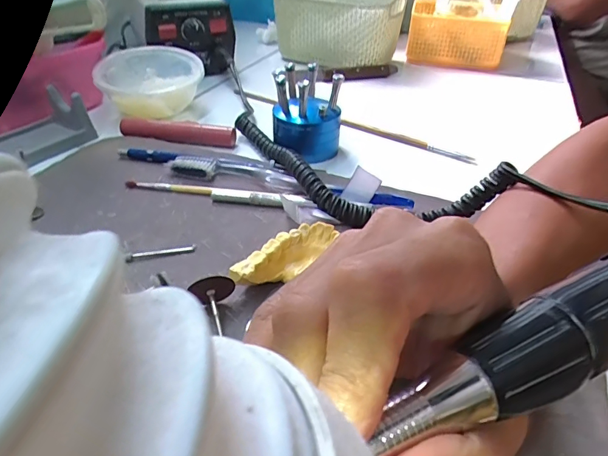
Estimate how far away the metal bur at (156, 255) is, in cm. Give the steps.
Endpoints: (125, 259), (196, 247)
Real size ≈ 4.5 cm
Size in pixels = sqrt((196 - 125)^2 + (259 - 247)^2) = 72 px
Focal length ≈ 450 px
Distance from the camera = focal length * real size / size in pixels = 450 * 4.5 / 72 = 28.1 cm
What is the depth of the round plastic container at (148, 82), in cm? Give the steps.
Endpoints: (92, 75), (204, 75)
Real size ≈ 11.3 cm
Size in pixels = 204 - 92 = 112 px
Distance from the camera = focal length * real size / size in pixels = 450 * 11.3 / 112 = 45.4 cm
